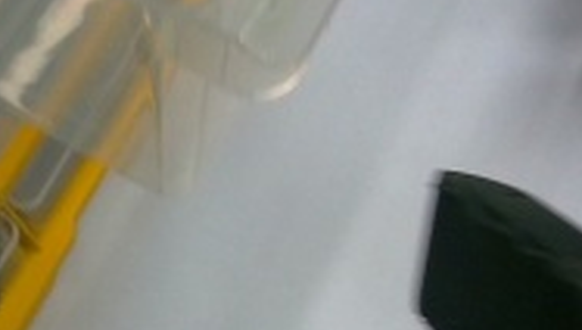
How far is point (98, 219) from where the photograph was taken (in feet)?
1.196

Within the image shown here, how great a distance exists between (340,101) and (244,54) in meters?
0.332

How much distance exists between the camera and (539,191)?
410 millimetres

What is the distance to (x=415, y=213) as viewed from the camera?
39.4cm

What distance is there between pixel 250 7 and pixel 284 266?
29.8cm

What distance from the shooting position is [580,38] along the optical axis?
0.448 m

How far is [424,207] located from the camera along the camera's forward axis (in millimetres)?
396

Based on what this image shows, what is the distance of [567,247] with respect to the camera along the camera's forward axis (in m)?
0.085

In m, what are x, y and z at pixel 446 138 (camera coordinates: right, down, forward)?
(0.085, -0.015, 0.413)

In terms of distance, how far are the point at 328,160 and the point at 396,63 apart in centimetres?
7.6

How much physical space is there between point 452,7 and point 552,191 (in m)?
0.124

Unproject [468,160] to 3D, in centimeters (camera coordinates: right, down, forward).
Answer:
(9.6, -0.2, 41.0)

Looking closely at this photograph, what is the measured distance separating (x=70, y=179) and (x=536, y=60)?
283 millimetres

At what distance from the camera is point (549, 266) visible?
81 mm

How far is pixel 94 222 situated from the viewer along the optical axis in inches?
14.31

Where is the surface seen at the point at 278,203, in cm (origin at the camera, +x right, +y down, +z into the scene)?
(-0.8, 2.2, 38.4)

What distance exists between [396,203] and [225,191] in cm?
9.5

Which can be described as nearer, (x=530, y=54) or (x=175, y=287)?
(x=175, y=287)

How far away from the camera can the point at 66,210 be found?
33.9 centimetres
